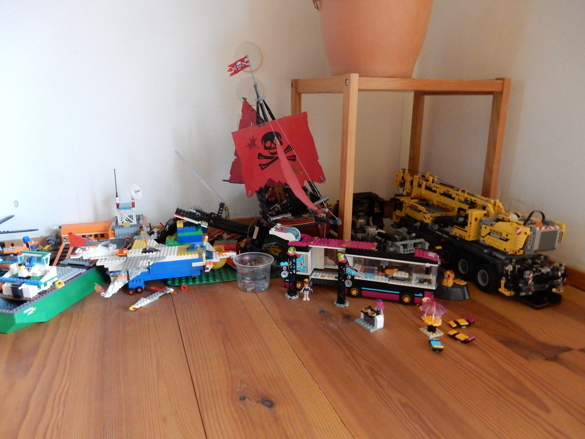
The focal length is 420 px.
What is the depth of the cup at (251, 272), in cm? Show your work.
Edges: (232, 260), (274, 260)
Real size ≈ 9.7 cm
Apparent size = 274 − 232 = 42 px
Distance = focal length × real size / apparent size = 420 × 9.7 / 42 = 97.0 cm
